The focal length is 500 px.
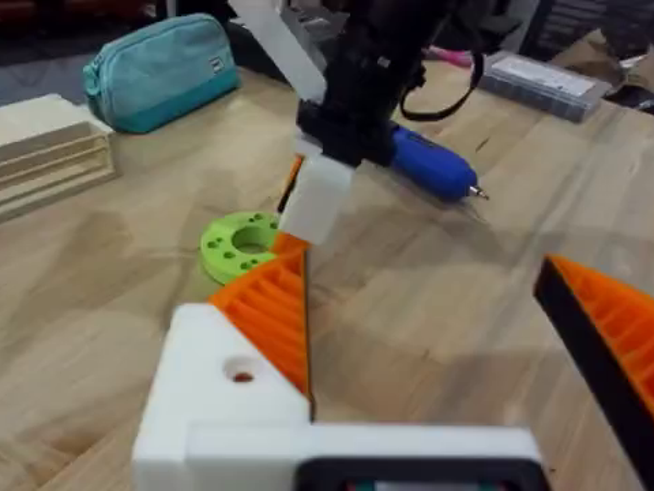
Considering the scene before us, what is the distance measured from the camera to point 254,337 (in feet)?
0.473

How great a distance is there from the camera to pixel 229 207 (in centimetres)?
49.1

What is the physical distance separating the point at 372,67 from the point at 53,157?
0.329m

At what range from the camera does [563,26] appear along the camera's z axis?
156.1 cm

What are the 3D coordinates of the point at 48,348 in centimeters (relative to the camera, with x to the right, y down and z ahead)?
(-19.2, 7.1, 33.5)

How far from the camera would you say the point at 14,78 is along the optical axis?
135.7 centimetres

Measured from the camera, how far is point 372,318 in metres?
0.397

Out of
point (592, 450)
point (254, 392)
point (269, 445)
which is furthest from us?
point (592, 450)

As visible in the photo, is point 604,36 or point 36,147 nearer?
point 36,147

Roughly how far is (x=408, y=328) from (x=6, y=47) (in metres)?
1.647

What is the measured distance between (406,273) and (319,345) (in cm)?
12.0

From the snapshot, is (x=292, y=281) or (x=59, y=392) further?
(x=59, y=392)

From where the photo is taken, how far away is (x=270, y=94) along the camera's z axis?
72.0 centimetres

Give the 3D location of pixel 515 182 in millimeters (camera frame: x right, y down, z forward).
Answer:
(225, -76, 604)

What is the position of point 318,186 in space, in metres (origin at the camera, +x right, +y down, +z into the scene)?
(-0.006, -0.041, 0.340)

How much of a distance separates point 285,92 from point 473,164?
0.293 meters

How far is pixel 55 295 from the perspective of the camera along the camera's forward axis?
373 mm

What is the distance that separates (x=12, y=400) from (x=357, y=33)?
1.018 ft

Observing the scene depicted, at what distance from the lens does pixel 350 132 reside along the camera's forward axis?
0.325 m

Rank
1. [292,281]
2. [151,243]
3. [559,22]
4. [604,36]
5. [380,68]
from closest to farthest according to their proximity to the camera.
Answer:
[292,281], [380,68], [151,243], [604,36], [559,22]

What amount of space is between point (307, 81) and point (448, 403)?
23.7 centimetres

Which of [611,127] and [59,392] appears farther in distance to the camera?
[611,127]

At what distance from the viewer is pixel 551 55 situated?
5.181ft
